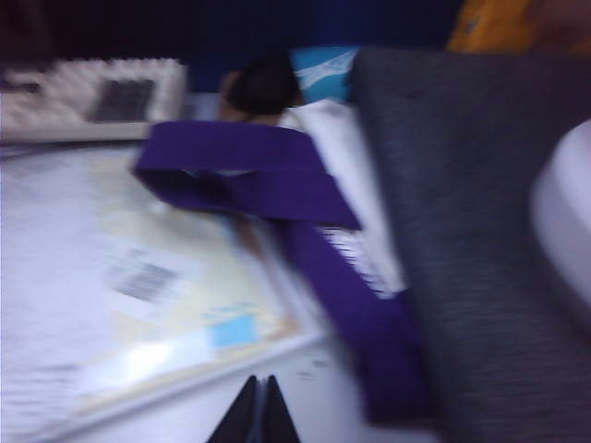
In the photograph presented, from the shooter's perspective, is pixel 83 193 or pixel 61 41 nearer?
pixel 83 193

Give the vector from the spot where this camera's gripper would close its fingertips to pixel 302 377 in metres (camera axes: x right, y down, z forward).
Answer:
(0.010, 0.050, 0.137)

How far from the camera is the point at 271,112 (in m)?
0.458

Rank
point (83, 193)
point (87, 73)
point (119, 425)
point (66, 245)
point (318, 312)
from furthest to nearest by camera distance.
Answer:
1. point (87, 73)
2. point (83, 193)
3. point (66, 245)
4. point (318, 312)
5. point (119, 425)

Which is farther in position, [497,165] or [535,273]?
[497,165]

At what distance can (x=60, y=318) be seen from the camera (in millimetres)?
253

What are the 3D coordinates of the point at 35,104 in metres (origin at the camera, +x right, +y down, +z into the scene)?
(-0.274, -0.119, 0.436)

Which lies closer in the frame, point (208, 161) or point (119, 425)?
point (119, 425)

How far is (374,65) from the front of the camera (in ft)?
1.235

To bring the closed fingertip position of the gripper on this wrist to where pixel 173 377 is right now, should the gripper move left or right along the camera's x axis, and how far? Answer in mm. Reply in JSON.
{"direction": "left", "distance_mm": 60}

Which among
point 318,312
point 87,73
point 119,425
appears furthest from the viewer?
point 87,73

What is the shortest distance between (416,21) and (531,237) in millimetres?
408

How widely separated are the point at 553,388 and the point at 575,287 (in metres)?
0.051

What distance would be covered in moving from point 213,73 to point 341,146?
0.314 m

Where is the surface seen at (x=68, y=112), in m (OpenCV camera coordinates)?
(-0.237, -0.110, 0.431)

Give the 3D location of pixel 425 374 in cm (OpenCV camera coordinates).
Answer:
(6.1, 7.6, 20.7)

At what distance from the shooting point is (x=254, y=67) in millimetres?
487

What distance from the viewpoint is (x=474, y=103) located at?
0.343 m

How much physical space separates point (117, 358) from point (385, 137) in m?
0.225

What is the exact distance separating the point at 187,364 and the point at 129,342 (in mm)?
38

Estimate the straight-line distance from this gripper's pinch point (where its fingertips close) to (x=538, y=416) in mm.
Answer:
138

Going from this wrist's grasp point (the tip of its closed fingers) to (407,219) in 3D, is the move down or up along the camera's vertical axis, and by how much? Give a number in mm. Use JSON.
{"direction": "up", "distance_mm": 38}

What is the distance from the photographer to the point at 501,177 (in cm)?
28.1

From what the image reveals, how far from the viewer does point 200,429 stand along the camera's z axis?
8.17 inches

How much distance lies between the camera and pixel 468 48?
0.453 m

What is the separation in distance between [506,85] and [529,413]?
0.289m

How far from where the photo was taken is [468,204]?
261 millimetres
